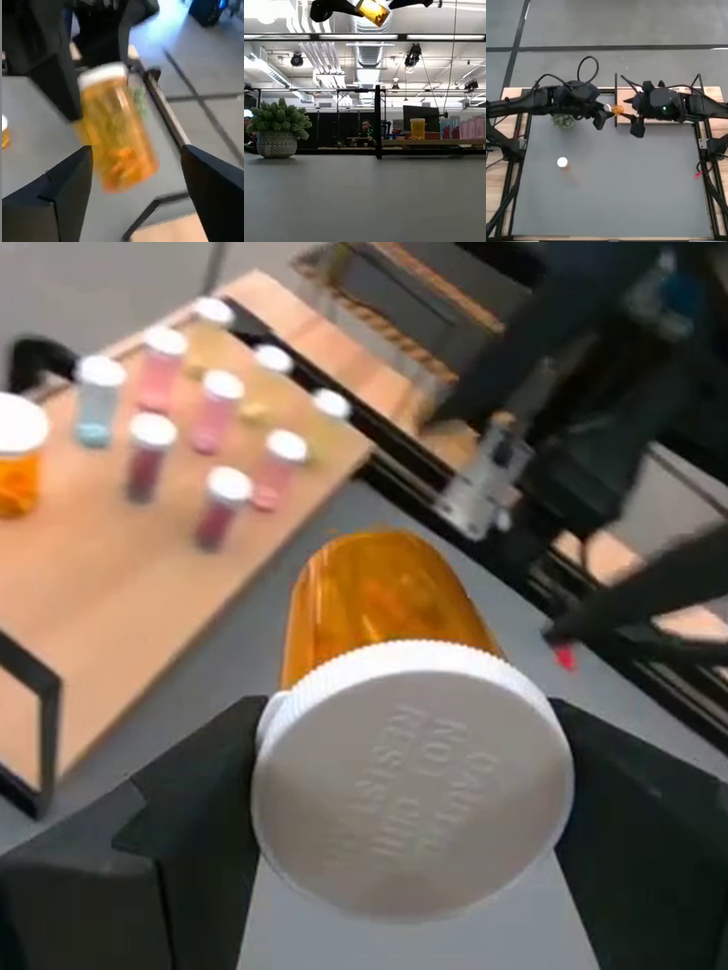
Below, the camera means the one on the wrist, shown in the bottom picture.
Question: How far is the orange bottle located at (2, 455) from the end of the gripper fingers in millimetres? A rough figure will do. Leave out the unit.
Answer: 338

